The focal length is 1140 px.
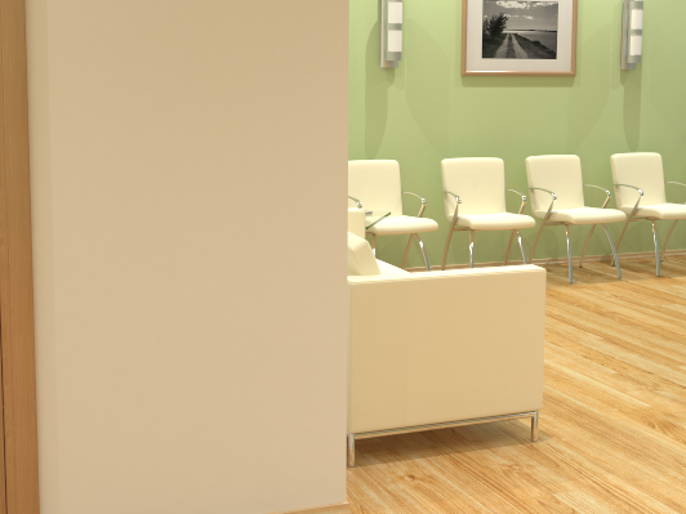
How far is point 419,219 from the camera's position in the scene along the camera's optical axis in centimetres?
785

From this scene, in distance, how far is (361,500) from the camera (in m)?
4.19

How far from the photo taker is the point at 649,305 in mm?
7500

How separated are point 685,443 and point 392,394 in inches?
50.9

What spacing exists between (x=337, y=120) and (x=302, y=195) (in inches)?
10.9

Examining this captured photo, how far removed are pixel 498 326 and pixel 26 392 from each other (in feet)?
6.38

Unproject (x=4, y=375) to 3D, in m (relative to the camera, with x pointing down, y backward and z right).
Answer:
(0.36, -3.53, -1.03)

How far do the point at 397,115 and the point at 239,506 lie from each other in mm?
4869

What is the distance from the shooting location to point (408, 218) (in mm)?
7982

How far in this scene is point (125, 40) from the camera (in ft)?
11.5

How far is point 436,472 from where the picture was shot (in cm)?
447

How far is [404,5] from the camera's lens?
822cm

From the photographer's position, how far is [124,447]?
3.72 metres

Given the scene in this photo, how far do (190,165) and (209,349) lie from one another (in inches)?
24.0

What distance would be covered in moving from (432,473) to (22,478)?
160cm

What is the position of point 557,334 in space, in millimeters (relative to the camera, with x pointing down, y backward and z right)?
(454, -6715, 1263)

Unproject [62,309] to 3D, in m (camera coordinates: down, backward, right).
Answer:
(0.16, -3.58, -0.87)

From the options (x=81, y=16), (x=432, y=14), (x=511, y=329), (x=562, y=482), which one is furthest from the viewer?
(x=432, y=14)

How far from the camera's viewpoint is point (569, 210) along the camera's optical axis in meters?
8.52

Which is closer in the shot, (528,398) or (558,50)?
(528,398)

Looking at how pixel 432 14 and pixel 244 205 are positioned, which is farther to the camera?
pixel 432 14

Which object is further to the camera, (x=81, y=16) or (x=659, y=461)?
(x=659, y=461)

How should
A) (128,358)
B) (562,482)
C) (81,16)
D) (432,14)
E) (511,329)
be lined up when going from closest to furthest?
(81,16)
(128,358)
(562,482)
(511,329)
(432,14)
